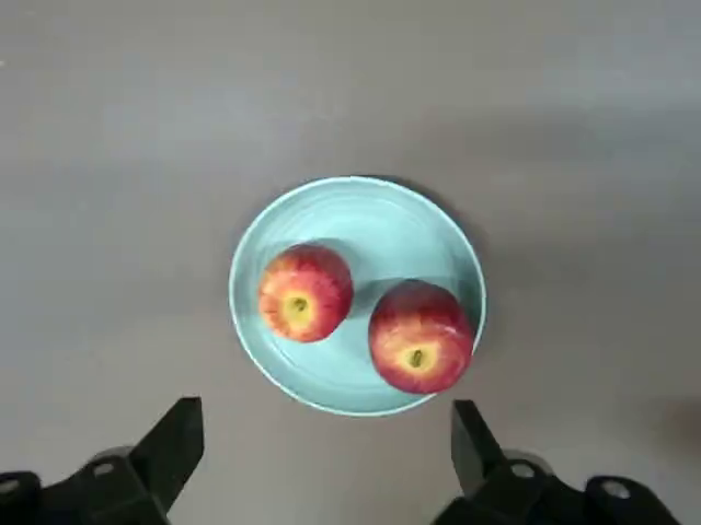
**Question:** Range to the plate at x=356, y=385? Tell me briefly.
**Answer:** Seen from the camera, the plate at x=356, y=385 lies at a depth of 0.365 m.

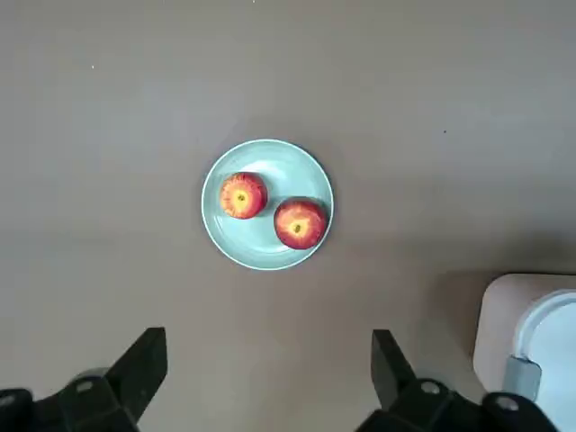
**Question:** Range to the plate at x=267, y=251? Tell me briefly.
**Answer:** Seen from the camera, the plate at x=267, y=251 lies at a depth of 0.552 m.

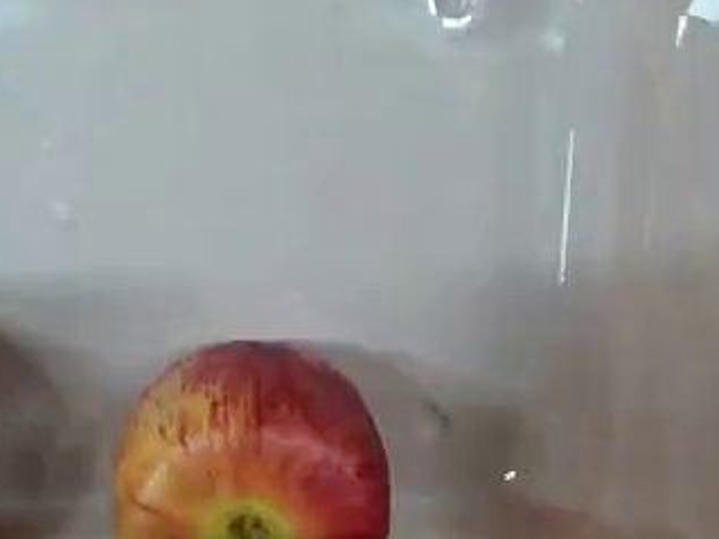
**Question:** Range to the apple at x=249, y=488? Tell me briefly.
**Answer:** Seen from the camera, the apple at x=249, y=488 lies at a depth of 0.179 m.

